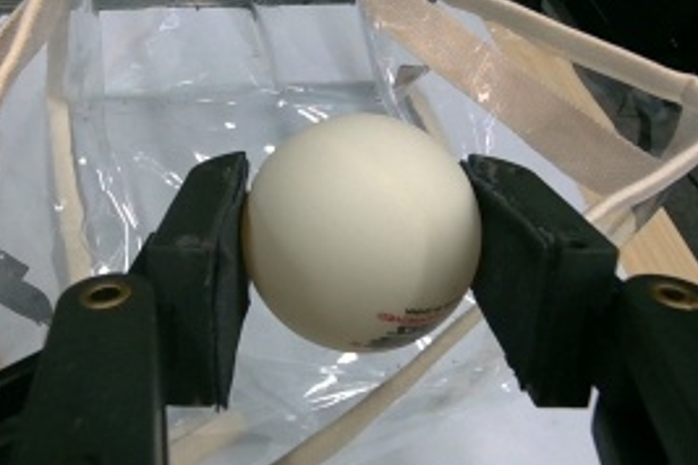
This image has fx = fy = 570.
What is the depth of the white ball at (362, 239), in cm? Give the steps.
True size ~ 3.7 cm
Opposite edges: (362, 116), (362, 348)
Size in the image = 348 - 116 = 232 px
Distance from the camera = focal length * true size / size in the image = 570 * 3.7 / 232 = 9.1 cm
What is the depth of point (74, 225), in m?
0.298
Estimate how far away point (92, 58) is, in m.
0.344
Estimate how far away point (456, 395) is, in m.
0.313
